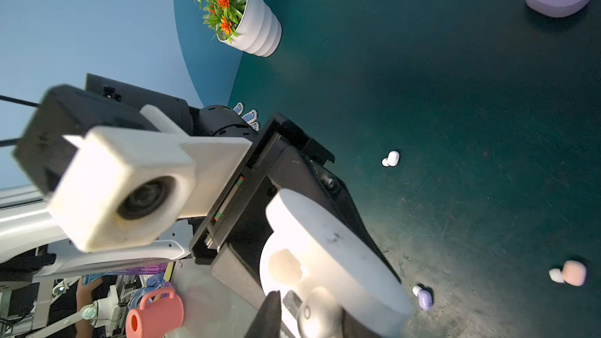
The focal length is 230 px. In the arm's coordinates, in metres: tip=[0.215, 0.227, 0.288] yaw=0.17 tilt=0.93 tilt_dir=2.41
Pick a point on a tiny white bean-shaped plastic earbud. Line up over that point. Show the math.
Tiny white bean-shaped plastic earbud: at (390, 161)
Going straight down, the gripper lands at: (444, 245)
Offset right in the picture ~ -0.059 m
Offset up in the picture ~ 0.115 m
Picture right, in the arm's axes = (cos(yaw), sin(yaw)) = (cos(0.17), sin(0.17)) = (0.986, 0.169)
Picture up, in the arm's axes = (-sin(yaw), cos(yaw)) = (-0.169, 0.986)
Move = offset right * picture right + offset up * picture up = -0.059 * (0.986, 0.169) + 0.115 * (-0.169, 0.986) = (-0.078, 0.103) m
Target = tip + move = (0.215, 0.227) + (-0.078, 0.103) = (0.137, 0.330) m
Length of the move = sqrt((-0.078)**2 + 0.103**2) = 0.129 m
Lined up already (within 0.02 m)? 0.129 >= 0.02, so no
